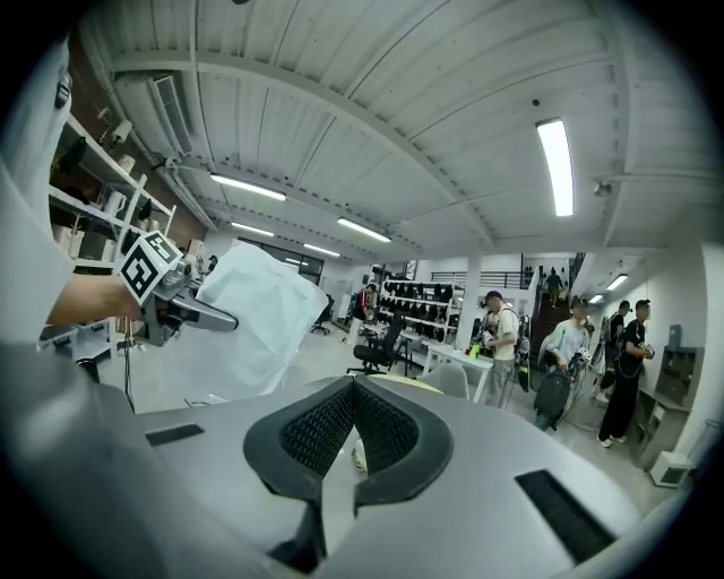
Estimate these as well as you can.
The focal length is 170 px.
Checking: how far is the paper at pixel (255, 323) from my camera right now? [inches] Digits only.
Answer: 10.1
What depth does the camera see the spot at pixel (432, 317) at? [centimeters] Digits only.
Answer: 327.5
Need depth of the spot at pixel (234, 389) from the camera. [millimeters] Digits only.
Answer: 241
